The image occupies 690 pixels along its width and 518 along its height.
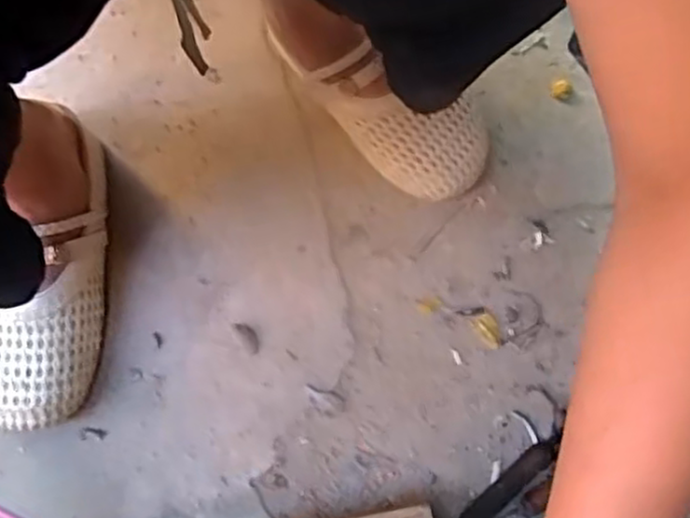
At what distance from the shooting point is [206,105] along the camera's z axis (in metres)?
0.660

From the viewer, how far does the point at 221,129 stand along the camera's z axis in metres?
0.656

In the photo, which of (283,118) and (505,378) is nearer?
(505,378)

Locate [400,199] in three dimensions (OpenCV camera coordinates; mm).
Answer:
(49, -51, 627)

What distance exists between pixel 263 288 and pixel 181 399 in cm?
10.8

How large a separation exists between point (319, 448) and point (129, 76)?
0.356 metres

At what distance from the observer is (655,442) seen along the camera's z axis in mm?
270

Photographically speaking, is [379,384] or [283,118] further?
[283,118]

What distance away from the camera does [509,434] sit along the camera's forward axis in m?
0.573

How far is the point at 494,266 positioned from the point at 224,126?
26.5 cm

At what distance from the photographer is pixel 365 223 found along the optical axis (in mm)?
623

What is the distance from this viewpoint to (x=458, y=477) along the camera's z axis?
0.564 meters

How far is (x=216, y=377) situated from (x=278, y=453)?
7.7cm

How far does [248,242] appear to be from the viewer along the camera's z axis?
24.50 inches

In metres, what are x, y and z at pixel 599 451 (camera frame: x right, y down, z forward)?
(0.104, 0.079, 0.289)

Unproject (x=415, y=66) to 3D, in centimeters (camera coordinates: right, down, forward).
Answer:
(4.1, -10.9, 41.8)

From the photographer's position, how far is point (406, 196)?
0.626 metres

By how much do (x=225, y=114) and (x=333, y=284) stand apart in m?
0.182

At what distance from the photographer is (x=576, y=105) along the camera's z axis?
2.082 feet

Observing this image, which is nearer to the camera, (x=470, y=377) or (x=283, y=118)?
(x=470, y=377)

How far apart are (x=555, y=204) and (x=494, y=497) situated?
0.828 feet
